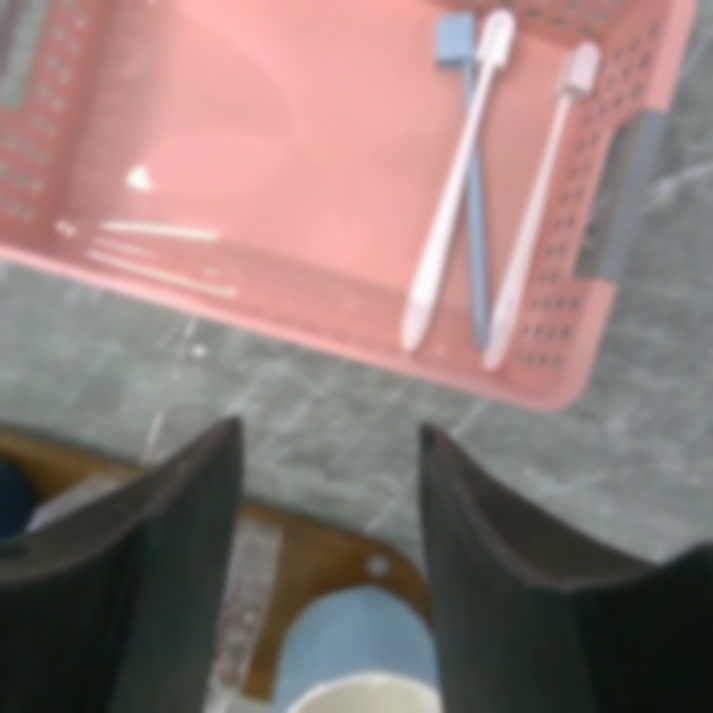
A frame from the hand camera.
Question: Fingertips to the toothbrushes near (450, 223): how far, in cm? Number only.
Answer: 22.9

